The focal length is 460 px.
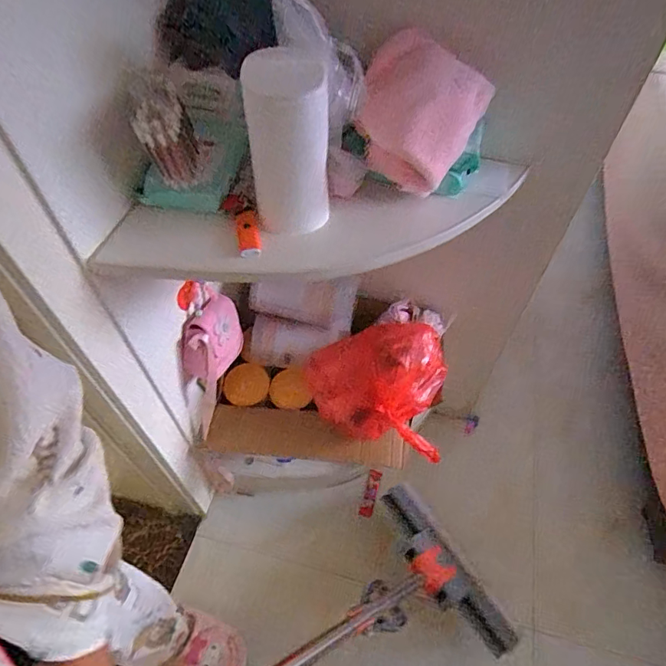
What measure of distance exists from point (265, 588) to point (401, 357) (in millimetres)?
674

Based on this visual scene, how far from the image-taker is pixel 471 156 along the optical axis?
60.4cm

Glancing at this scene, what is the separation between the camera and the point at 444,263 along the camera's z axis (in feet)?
3.282

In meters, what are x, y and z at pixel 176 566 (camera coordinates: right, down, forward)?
(-0.372, 0.558, 1.115)

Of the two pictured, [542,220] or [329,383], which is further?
[329,383]

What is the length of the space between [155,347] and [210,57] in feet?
1.386

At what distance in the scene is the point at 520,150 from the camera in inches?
26.74

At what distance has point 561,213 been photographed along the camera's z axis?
2.578 feet

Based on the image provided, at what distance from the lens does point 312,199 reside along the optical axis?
57.8 cm

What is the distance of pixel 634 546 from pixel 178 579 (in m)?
1.072

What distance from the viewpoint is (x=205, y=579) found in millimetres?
1094

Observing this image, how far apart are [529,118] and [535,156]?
9.0 centimetres

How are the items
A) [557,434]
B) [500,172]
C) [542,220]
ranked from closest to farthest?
[500,172] < [542,220] < [557,434]

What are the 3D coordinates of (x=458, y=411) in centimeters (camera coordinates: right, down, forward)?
(37.9, 23.5, 136.9)

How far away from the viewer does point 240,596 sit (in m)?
1.075

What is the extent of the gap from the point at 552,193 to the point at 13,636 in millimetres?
831

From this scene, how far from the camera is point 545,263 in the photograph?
35.45 inches

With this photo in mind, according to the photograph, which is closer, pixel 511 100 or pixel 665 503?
pixel 511 100

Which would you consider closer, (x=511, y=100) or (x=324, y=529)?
(x=511, y=100)

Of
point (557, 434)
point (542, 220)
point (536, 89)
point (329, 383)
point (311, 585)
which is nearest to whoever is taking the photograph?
point (536, 89)

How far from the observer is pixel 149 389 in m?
0.765

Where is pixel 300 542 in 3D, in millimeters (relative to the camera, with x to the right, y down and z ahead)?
(-81, 523, 1154)

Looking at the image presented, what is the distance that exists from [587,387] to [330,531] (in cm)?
80.0
